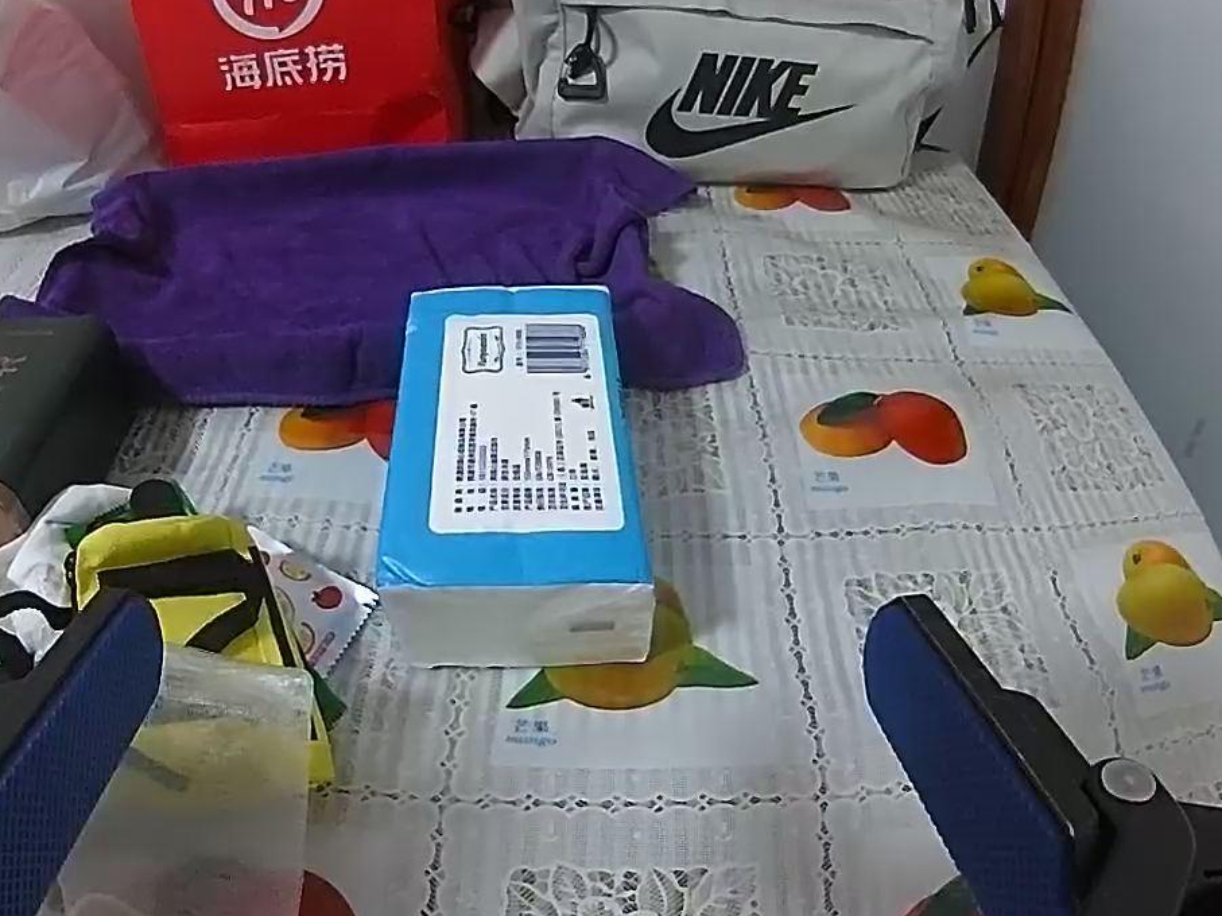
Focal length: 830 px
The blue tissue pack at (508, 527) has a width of 8.6 cm.
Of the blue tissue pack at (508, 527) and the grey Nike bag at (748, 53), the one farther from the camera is the grey Nike bag.
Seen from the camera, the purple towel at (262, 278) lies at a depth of 48.8 cm.
